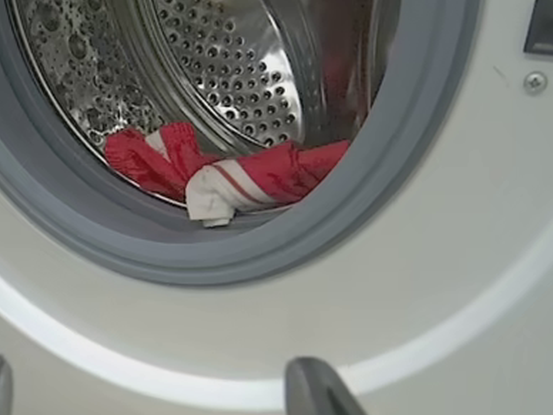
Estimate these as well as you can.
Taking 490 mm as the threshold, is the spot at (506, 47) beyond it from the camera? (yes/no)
no

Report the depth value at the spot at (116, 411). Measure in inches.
I'd estimate 17.1 in.

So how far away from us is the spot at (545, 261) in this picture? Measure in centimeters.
About 30.9 cm from the camera.

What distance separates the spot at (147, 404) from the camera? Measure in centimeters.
It's about 42.0 cm away.

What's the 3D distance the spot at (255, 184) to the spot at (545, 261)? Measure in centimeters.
17.5 cm or so.

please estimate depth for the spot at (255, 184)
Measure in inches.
Depth: 17.1 in.

